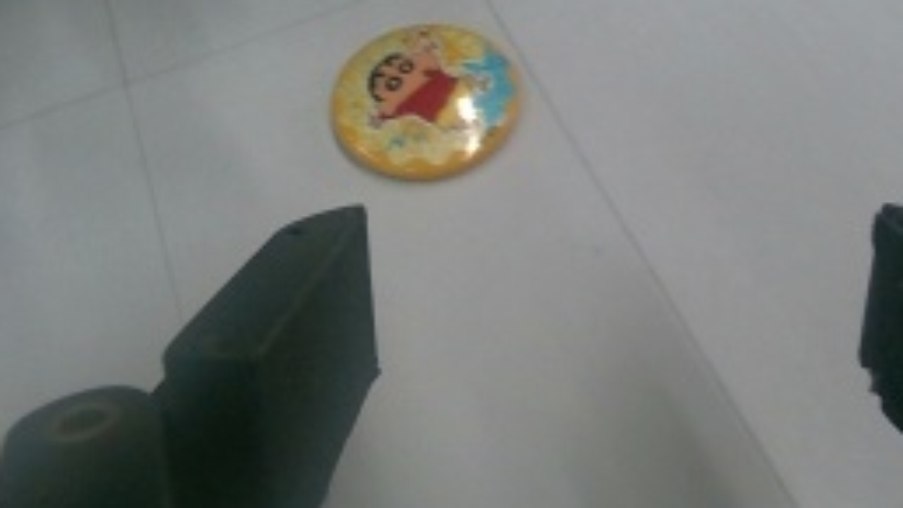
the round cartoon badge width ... 4cm
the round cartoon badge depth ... 18cm
